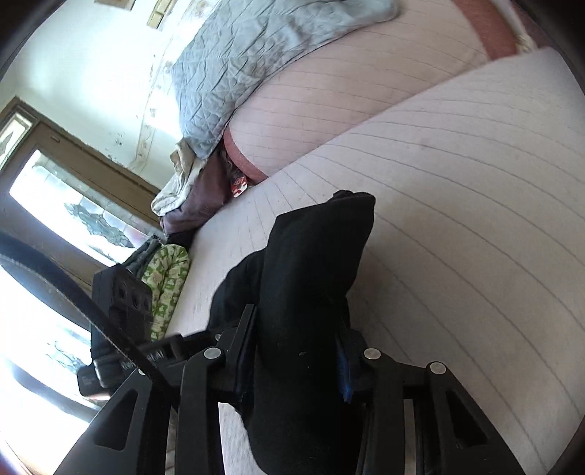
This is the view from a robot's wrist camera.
Which is further into the scene, pixel (411, 252) or pixel (133, 135)?
Pixel (133, 135).
What's the as-the-crow-flies distance from pixel (389, 317) to pixel (450, 154)? Round it.
0.18m.
What's the range from the camera to pixel (385, 156)? Round it.
0.25m.
For my depth test, please say which of pixel (256, 205) and pixel (389, 317) is the farther object.
Pixel (256, 205).
How far is pixel (133, 135) from pixel (385, 156)? Round it.
1.37m.
